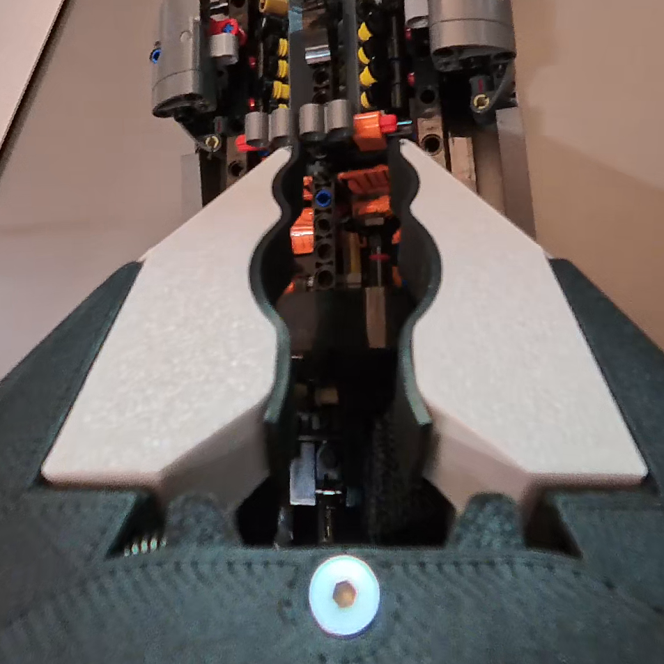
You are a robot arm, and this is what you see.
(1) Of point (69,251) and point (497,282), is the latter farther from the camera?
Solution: No.
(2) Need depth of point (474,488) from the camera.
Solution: 0.073 metres.
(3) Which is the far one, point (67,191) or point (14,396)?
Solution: Point (67,191).
